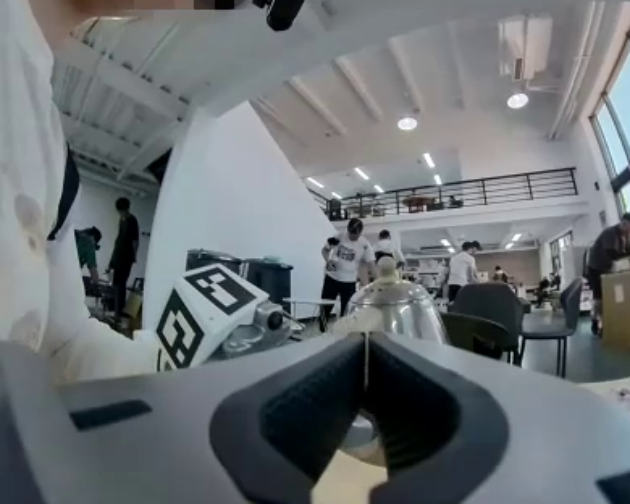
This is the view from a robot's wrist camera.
Query: Quick one: how much further out is the spot at (151, 197) than the spot at (231, 202)? Report lengths in metres.
Result: I'd say 1.61 meters.
Query: From this vantage point, how far off is the spot at (223, 176)? Report lengths in metres.
Result: Roughly 3.04 meters.
Query: Work out how far the spot at (530, 126) is from the camera's viewpoint. Report lengths in metres.
Result: The spot at (530, 126) sits about 4.48 meters away.
Query: From where this photo was taken, how far away is the spot at (199, 188)? Report lengths in metres.
Result: It's about 2.27 meters away.
Query: Can you measure the spot at (231, 202) to the spot at (142, 133)? Report lengths in metres.
Result: Roughly 1.70 meters.
Query: i need the depth for the spot at (541, 246)
Report lengths in metres.
Result: 5.42 meters.
Query: Please report the distance between the lens and the spot at (142, 133). Report lengths in metres.
Result: Roughly 2.95 meters.
